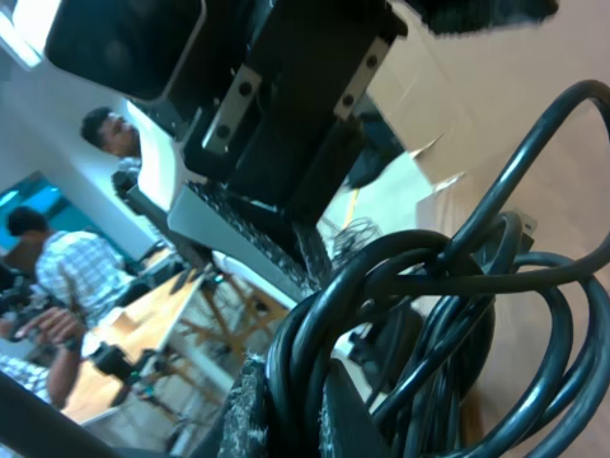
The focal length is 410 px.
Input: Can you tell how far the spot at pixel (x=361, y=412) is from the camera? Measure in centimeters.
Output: 6.7 centimeters
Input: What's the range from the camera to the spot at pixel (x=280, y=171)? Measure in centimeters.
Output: 17.7 centimeters
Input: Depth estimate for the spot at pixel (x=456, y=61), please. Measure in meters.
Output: 0.793 meters
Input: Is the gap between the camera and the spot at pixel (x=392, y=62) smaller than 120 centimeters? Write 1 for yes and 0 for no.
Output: 1
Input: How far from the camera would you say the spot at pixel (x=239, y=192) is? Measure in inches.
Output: 6.8 inches
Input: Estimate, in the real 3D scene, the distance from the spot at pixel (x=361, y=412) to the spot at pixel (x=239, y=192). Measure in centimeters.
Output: 12.1 centimeters
